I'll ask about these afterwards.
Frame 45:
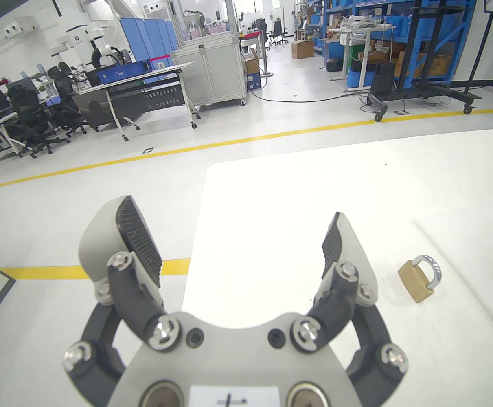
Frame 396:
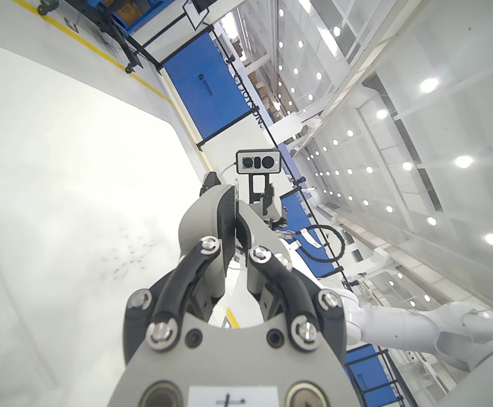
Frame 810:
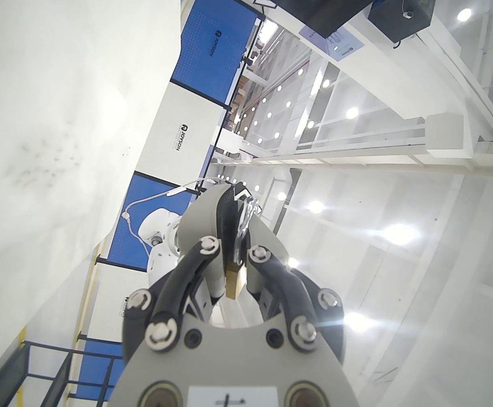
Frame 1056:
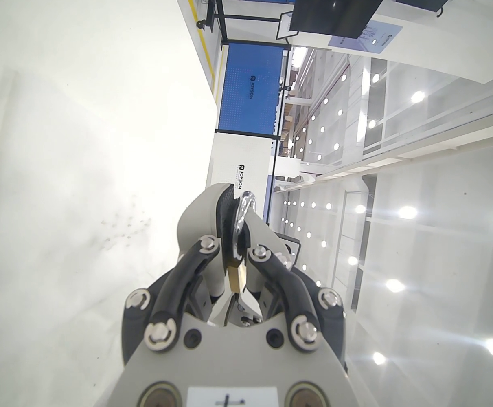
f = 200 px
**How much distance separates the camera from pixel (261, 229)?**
Roughly 0.11 meters.

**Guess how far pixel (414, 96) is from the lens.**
Roughly 3.76 meters.

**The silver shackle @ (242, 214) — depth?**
Roughly 0.11 meters.

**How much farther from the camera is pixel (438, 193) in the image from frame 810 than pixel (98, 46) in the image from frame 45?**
0.79 meters.

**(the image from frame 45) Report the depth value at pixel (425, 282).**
Roughly 0.23 meters.

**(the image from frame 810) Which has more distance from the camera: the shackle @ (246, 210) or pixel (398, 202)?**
Pixel (398, 202).

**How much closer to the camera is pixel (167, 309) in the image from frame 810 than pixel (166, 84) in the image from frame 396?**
2.96 meters.

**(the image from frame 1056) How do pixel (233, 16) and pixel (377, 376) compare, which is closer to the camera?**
Pixel (233, 16).

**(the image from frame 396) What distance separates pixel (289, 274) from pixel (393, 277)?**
Roughly 7.16 meters.

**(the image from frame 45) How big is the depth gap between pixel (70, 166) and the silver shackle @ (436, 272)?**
Roughly 2.22 meters.

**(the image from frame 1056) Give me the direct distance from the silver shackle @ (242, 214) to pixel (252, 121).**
Roughly 3.19 meters.

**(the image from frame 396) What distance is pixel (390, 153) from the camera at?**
Roughly 4.69 meters.

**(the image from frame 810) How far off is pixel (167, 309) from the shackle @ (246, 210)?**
Roughly 0.07 meters.

